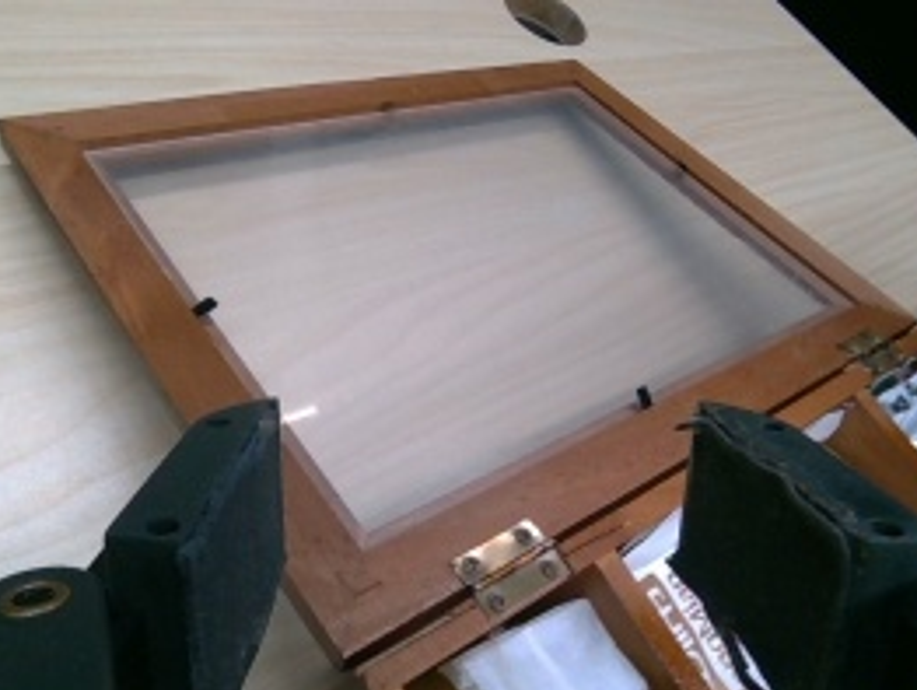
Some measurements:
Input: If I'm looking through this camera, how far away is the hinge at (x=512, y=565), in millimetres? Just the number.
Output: 166
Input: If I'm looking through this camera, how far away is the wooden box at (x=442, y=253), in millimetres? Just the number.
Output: 284
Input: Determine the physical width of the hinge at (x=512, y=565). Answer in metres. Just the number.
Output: 0.014
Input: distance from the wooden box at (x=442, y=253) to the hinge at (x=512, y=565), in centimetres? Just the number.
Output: 15.1
